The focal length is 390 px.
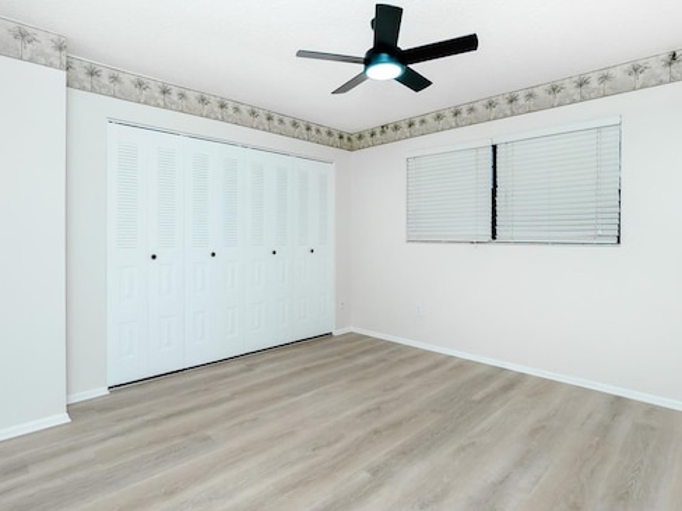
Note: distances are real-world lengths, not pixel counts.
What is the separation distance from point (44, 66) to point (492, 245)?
3.94m

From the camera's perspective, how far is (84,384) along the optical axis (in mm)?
2977

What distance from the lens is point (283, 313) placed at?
4490mm

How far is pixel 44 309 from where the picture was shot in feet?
8.34

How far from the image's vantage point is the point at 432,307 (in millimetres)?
4401

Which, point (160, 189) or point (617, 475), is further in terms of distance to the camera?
point (160, 189)

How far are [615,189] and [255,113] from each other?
3392mm

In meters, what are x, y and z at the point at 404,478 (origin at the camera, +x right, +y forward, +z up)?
(0.33, 2.10, -1.16)

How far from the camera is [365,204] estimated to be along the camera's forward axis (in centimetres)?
505

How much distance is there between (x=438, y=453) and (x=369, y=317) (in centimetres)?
274

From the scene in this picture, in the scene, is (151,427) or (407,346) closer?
(151,427)

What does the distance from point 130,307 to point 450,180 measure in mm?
3339

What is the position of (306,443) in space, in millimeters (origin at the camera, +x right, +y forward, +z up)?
(-214, 2428, -1145)

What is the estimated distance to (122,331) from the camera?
3223 mm

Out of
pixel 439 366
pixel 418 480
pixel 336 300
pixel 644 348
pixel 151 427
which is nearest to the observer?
pixel 418 480

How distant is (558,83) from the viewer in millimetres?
3447

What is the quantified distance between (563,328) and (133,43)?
13.5 ft

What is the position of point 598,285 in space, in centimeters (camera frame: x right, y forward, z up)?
(212, 332, -24)

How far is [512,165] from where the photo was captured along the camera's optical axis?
3762 mm

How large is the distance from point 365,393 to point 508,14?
111 inches

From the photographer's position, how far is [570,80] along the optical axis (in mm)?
3376

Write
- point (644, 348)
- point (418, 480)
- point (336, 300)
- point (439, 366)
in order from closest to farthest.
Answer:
point (418, 480), point (644, 348), point (439, 366), point (336, 300)

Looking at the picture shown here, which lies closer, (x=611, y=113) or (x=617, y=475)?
(x=617, y=475)
